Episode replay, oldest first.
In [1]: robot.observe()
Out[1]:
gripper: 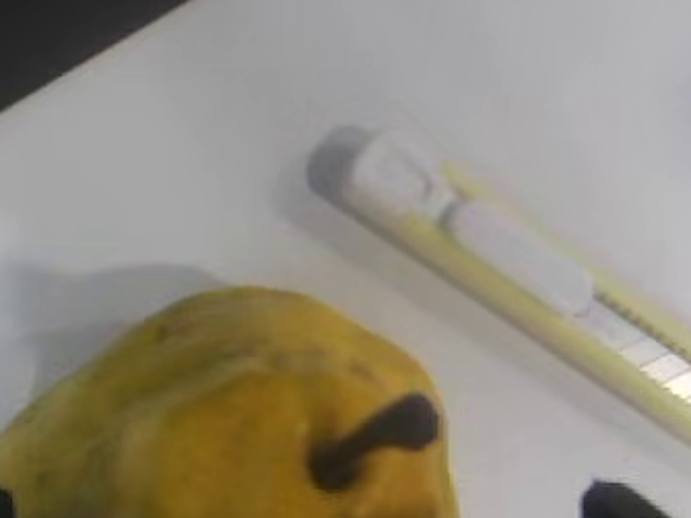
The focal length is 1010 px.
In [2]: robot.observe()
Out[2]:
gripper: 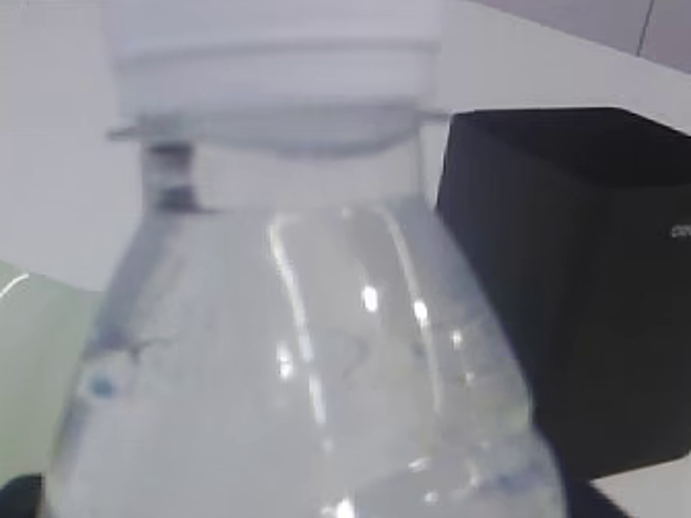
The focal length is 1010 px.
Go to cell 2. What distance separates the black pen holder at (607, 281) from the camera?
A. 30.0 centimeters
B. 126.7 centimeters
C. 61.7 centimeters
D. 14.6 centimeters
A
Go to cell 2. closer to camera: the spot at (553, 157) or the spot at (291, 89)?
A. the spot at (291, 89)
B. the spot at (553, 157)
A
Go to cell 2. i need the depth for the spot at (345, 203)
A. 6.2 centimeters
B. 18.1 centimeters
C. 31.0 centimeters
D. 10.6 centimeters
D
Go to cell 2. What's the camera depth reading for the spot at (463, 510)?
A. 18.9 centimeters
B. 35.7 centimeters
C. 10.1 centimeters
C
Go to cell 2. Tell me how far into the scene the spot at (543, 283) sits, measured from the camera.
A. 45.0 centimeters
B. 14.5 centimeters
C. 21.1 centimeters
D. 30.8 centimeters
D
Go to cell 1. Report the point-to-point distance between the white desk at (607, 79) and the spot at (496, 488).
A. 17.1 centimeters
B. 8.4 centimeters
B
